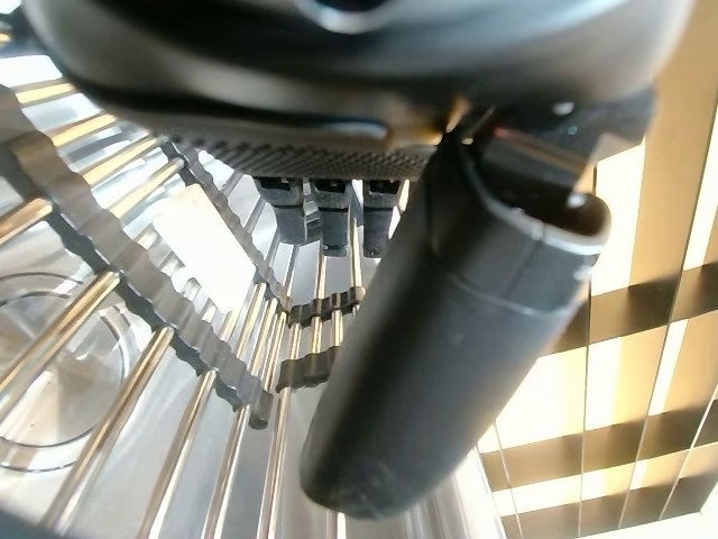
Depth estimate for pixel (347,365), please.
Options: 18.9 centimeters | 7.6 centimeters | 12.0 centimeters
7.6 centimeters
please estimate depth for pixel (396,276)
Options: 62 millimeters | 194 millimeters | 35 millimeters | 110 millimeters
62 millimeters
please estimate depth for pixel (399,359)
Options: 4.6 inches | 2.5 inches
2.5 inches
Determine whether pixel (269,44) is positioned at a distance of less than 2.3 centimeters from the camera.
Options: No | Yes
No
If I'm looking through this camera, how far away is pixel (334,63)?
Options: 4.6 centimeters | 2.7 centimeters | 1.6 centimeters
4.6 centimeters
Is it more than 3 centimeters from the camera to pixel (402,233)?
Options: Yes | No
Yes
